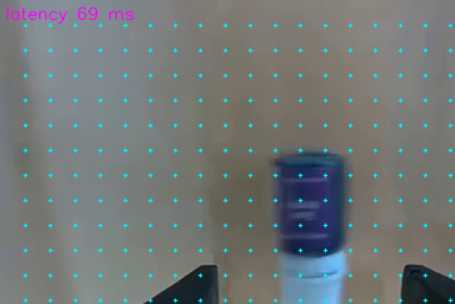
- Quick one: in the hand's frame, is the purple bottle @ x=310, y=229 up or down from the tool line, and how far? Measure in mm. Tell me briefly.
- Looks like 14 millimetres up.
